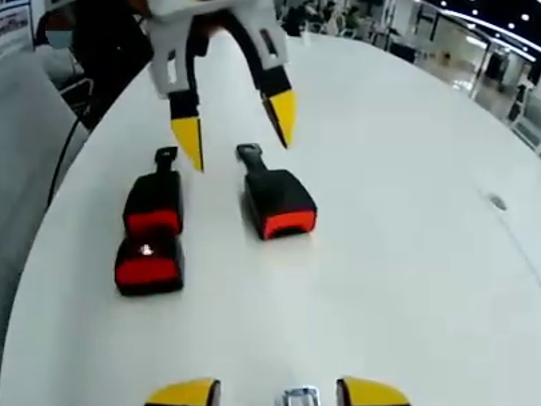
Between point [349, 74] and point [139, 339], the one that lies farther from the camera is point [349, 74].
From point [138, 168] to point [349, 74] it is 63.8 cm.
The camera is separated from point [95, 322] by 16.4 cm.
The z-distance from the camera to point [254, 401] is 13.8 cm.
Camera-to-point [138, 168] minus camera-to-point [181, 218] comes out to 7.4 cm.
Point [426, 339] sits 17.3 cm from the camera.
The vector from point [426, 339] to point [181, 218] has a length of 22.2 cm.
